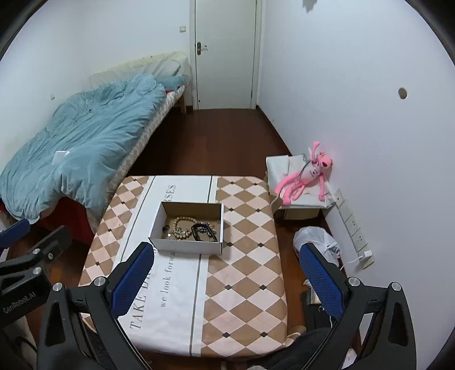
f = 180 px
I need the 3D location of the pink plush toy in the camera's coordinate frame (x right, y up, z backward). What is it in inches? (16.3, 2.4, -38.3)
